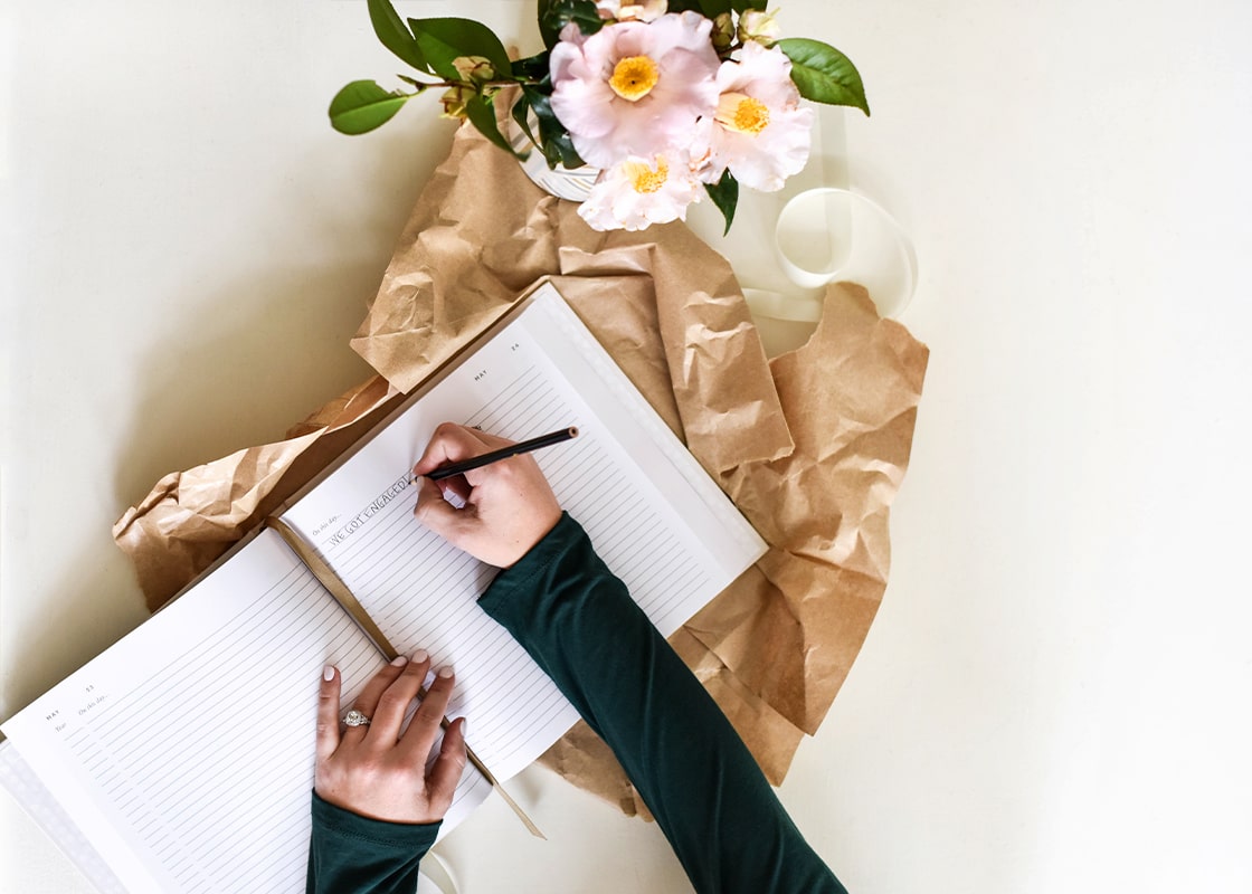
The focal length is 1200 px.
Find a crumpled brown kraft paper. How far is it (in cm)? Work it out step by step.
Location: (696, 384)
Opposite edges: (352, 341), (884, 516)
Apparent size = √((884 - 352)² + (516 - 341)²) = 560 px
Real size ≈ 38.3 cm
Depth = focal length × real size / apparent size = 1200 × 38.3 / 560 = 82.1 cm
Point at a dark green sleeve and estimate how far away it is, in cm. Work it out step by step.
Location: (363, 853)
Opposite edges: (310, 849), (424, 855)
Apparent size = √((424 - 310)² + (855 - 849)²) = 114 px
Real size ≈ 7.2 cm
Depth = focal length × real size / apparent size = 1200 × 7.2 / 114 = 75.8 cm
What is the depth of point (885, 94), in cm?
87.0
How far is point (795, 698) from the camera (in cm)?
81.5
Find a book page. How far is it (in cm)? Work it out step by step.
Location: (584, 478)
Opposite edges: (381, 625), (658, 418)
Apparent size = √((658 - 381)² + (625 - 418)²) = 346 px
Real size ≈ 23.6 cm
Depth = focal length × real size / apparent size = 1200 × 23.6 / 346 = 81.8 cm
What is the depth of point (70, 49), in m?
0.806
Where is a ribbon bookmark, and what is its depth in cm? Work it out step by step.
Location: (381, 642)
Opposite edges: (275, 516), (543, 839)
Apparent size = √((543 - 275)² + (839 - 516)²) = 420 px
Real size ≈ 27.9 cm
Depth = focal length × real size / apparent size = 1200 × 27.9 / 420 = 79.7 cm
